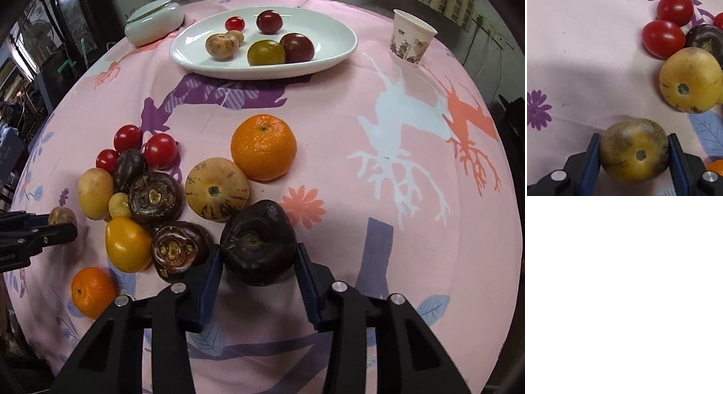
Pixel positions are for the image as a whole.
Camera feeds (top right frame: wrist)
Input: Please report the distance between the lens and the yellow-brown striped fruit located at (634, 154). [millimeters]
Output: 100
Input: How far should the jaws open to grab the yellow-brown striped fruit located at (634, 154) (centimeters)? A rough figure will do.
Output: 4
